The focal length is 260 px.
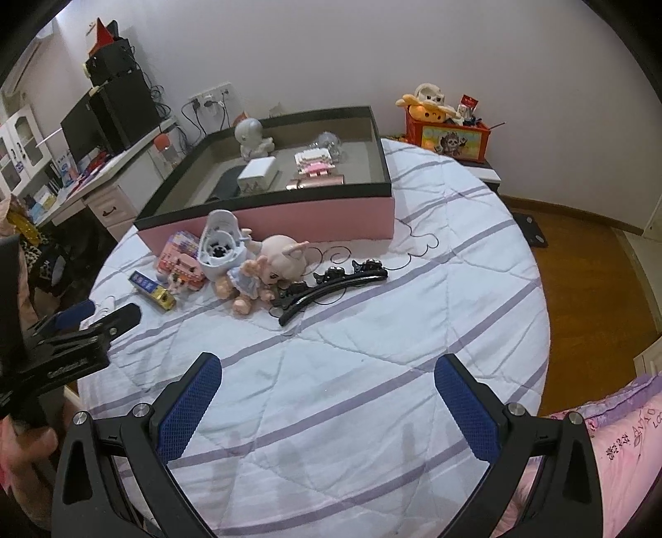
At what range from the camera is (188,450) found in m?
0.137

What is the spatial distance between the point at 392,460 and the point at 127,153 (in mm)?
1238

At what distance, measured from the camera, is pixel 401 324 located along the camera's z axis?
17.6 cm

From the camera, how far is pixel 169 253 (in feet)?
0.667

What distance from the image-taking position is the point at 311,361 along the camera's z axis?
170 mm

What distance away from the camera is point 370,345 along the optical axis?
0.559 ft

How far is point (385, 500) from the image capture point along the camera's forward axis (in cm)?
10.8

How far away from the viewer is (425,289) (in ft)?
0.623

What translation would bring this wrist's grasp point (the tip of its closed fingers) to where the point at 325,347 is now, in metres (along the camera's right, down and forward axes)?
(-0.002, 0.008, 0.046)

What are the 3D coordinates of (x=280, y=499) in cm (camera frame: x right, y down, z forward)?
(-2.8, 13.4, 11.5)

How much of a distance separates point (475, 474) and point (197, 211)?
0.307 metres

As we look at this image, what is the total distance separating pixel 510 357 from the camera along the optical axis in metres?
0.143

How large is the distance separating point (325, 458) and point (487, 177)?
1027 millimetres

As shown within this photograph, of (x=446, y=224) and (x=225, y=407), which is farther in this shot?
(x=446, y=224)

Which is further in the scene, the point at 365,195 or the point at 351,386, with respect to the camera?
the point at 365,195

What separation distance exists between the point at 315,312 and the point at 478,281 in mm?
136

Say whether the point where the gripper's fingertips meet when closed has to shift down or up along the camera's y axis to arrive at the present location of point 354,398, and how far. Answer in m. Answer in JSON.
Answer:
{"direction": "down", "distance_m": 0.036}

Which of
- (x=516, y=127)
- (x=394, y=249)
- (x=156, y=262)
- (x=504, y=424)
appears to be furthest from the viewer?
(x=516, y=127)

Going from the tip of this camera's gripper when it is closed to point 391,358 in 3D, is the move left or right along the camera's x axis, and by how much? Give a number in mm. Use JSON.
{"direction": "right", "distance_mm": 42}

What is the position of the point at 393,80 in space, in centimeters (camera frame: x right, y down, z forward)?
(28.6, -86.7, 80.1)

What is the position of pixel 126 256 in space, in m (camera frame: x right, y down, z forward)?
(-0.286, -0.040, 0.282)

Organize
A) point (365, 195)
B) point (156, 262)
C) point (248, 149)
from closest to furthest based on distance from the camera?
point (365, 195), point (156, 262), point (248, 149)

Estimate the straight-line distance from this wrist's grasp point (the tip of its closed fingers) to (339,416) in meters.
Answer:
0.050

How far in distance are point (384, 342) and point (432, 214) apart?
0.145 meters

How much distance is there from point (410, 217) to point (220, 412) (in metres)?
0.238

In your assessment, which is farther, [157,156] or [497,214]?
[157,156]

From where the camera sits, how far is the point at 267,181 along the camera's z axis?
29.2cm
